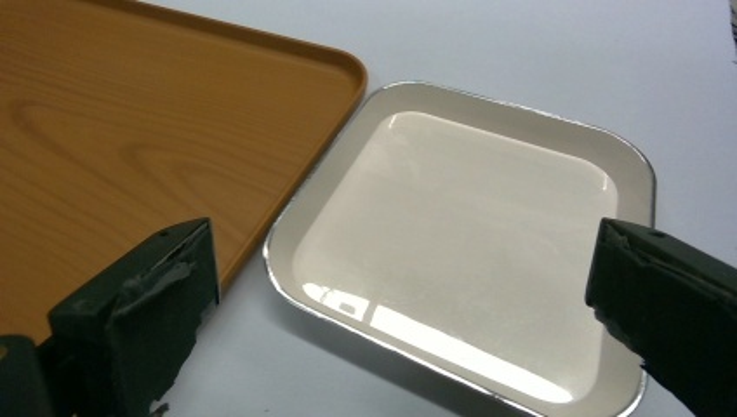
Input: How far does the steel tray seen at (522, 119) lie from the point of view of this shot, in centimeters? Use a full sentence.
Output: The estimated depth of the steel tray seen at (522, 119) from the camera is 21.0cm.
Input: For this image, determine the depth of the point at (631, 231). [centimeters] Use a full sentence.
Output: The distance between the lens and the point at (631, 231) is 7.8cm.
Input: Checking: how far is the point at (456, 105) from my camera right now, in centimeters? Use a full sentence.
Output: Looking through the camera, the point at (456, 105) is about 22.2cm away.
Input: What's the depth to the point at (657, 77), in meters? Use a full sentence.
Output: The range from the camera to the point at (657, 77) is 0.249m.
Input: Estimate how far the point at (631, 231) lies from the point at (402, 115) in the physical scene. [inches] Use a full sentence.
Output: The point at (402, 115) and the point at (631, 231) are 6.7in apart.
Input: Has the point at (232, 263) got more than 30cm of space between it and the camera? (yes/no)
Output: no
